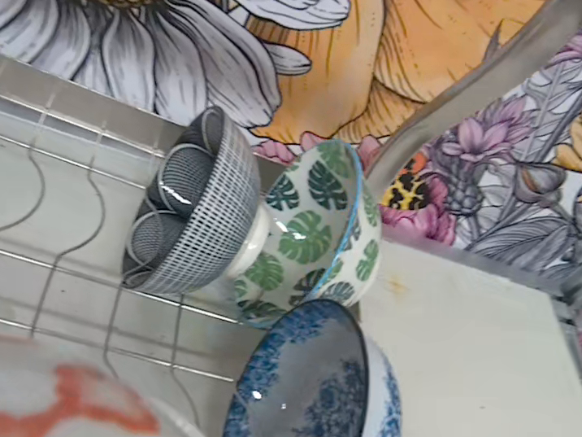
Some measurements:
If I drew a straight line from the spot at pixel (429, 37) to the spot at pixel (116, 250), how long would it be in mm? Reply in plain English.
The straight-line distance between the spot at pixel (429, 37) and the spot at pixel (116, 250) is 283 mm.
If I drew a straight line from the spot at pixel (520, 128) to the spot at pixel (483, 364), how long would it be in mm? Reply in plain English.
The straight-line distance between the spot at pixel (520, 128) and the spot at pixel (483, 364) is 201 mm.
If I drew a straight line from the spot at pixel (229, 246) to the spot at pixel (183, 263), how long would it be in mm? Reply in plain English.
The straight-line distance between the spot at pixel (229, 246) and the spot at pixel (183, 263) is 28 mm.
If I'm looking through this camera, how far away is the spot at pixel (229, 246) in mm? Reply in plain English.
The spot at pixel (229, 246) has a depth from the camera of 303 mm.
